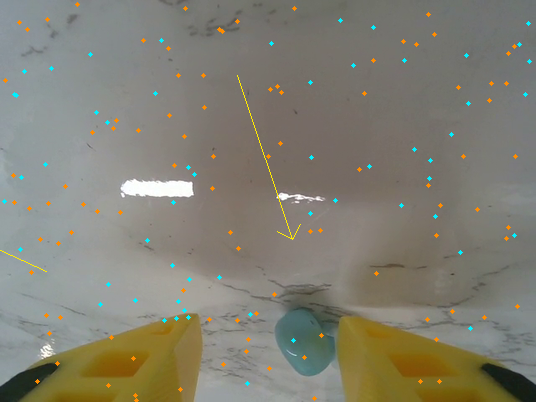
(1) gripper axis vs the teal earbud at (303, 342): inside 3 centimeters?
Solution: Yes.
